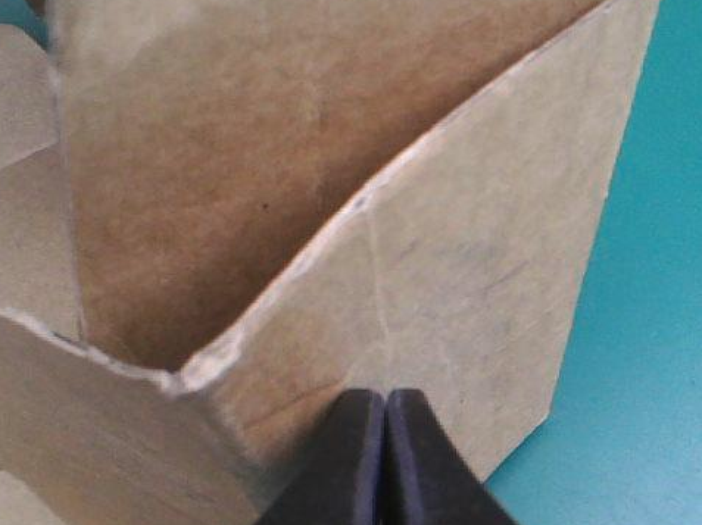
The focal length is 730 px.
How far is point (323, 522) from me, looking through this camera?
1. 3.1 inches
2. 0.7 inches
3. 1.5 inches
1.

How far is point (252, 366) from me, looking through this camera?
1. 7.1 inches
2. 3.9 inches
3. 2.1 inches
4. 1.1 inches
2.

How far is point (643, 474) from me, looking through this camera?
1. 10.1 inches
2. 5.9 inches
1.

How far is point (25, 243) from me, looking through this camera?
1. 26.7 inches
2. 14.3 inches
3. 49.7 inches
2.

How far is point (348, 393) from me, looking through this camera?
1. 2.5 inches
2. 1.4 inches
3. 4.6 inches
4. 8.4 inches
3.

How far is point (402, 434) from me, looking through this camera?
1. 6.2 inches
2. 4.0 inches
2.

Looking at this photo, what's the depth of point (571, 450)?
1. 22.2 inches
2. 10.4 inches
2.

